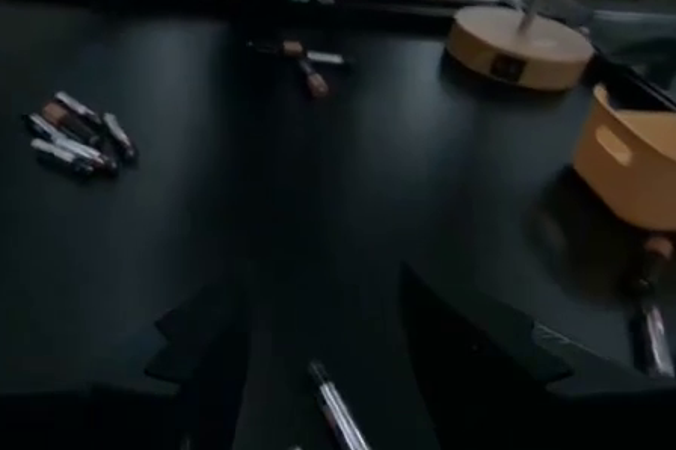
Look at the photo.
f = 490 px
What's the fingertip-to-target distance if the target is the silver battery seen at (340,413) in inches? A rough figure will do. Write numbers in words.
Answer: Four inches.
